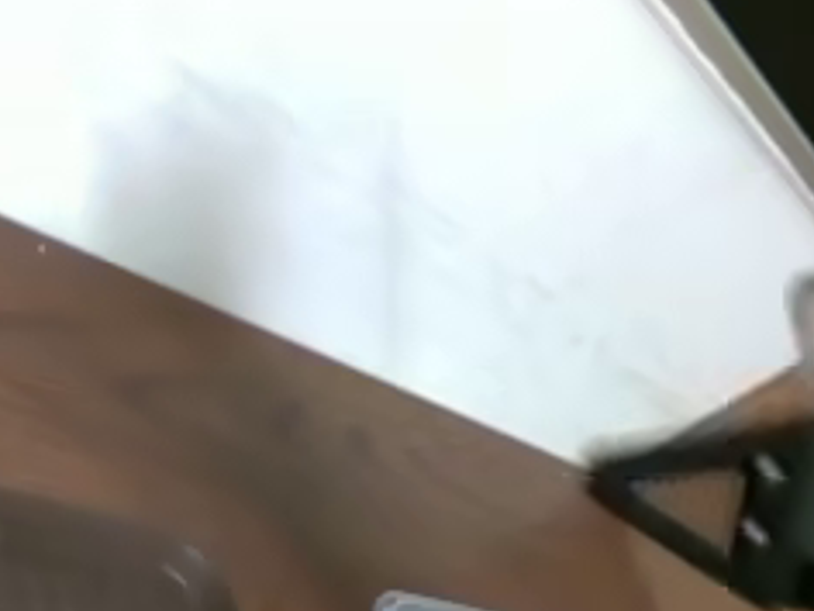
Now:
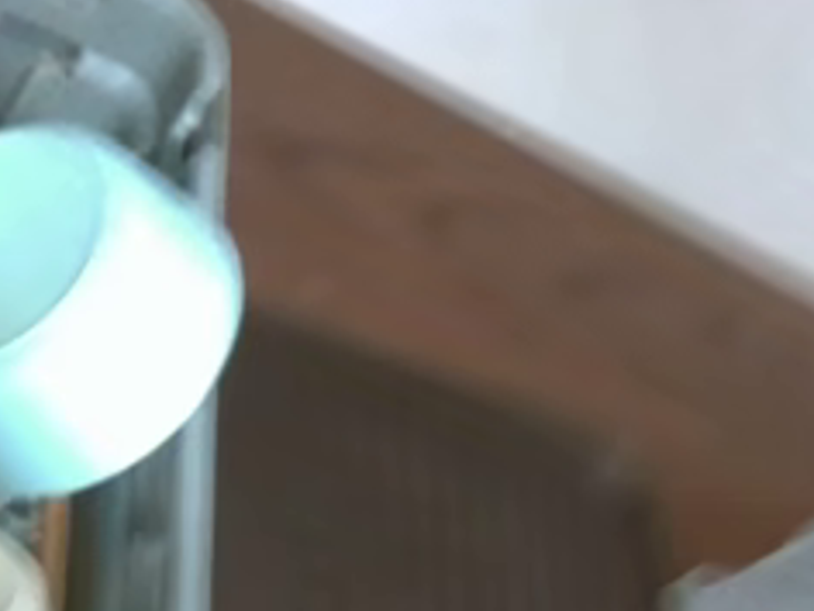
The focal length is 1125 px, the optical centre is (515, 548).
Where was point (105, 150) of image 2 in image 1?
out of view
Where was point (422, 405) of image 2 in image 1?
out of view
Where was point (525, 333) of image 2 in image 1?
[78, 445]
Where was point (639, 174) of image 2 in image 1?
[185, 282]
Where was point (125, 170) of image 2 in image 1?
out of view
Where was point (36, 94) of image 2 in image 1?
out of view
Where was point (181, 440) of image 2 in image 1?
out of view
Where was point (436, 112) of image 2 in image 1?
out of view
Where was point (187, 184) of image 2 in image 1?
out of view
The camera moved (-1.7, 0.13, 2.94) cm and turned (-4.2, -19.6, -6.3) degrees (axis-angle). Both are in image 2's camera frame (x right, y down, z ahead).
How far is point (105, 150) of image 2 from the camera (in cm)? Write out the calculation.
In image 1: out of view, so can't triangulate
Depth by eye ≈ 33.2 cm
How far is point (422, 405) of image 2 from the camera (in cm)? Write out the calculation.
In image 1: out of view, so can't triangulate
Depth by eye ≈ 55.1 cm
